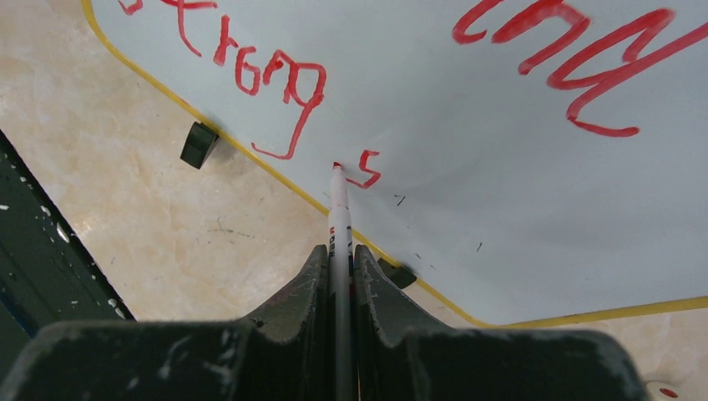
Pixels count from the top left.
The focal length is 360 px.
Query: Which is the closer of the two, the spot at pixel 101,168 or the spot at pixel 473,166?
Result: the spot at pixel 473,166
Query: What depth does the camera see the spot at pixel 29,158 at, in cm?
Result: 23.4 cm
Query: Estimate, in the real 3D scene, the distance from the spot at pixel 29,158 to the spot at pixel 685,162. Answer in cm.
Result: 33.9 cm
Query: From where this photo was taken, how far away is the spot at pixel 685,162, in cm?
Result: 10.7 cm
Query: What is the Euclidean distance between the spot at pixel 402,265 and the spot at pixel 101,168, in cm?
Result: 20.9 cm
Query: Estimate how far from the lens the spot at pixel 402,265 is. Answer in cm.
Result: 22.9 cm
